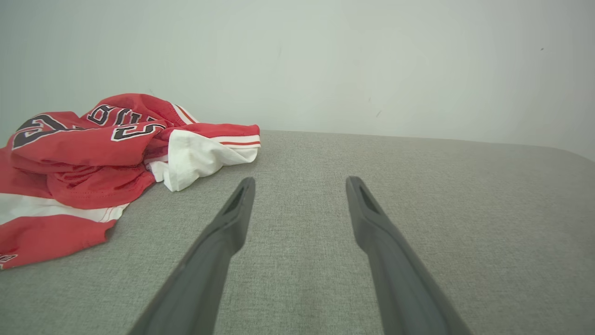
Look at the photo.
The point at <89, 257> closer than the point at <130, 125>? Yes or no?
Yes.

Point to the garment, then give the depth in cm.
<93, 158>, 22.5cm

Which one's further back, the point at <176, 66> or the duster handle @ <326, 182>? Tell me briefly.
I don't see any duster handle in this image.

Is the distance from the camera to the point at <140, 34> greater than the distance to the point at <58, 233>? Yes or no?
Yes.

